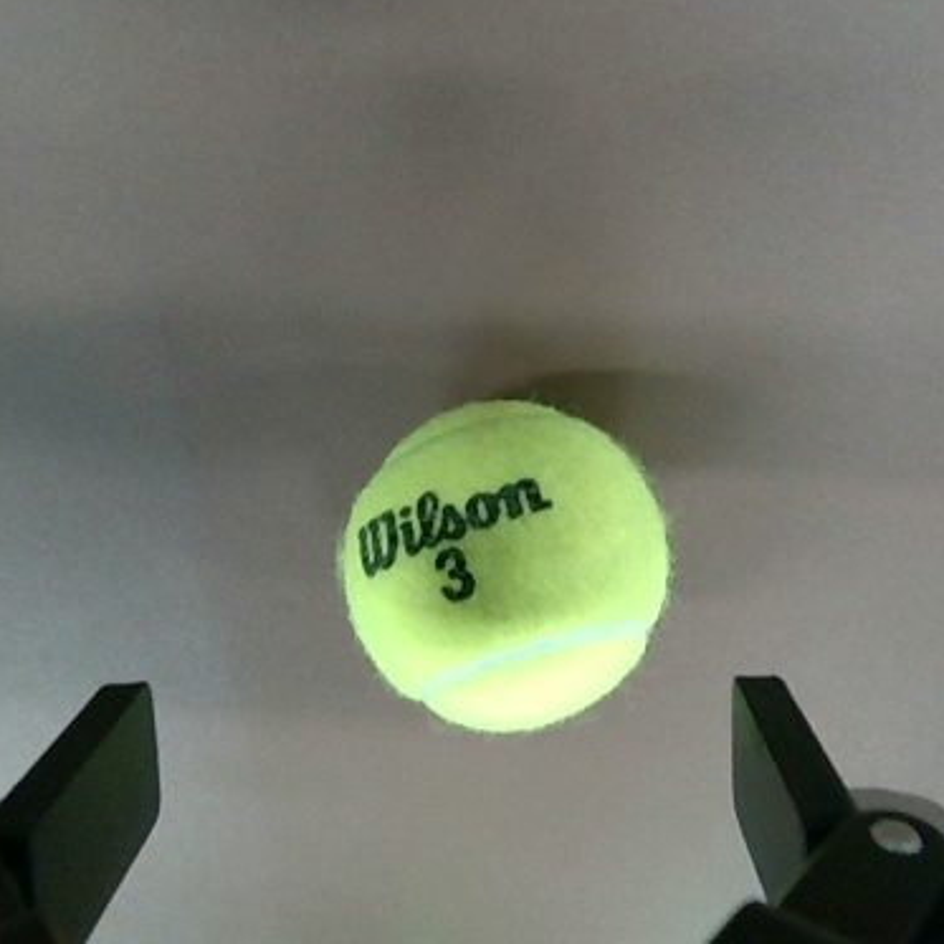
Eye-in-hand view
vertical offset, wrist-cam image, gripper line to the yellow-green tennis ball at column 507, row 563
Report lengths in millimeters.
up by 17 millimeters
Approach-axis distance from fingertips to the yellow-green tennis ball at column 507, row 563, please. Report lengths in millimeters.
18 millimeters
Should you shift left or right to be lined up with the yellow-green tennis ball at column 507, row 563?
right
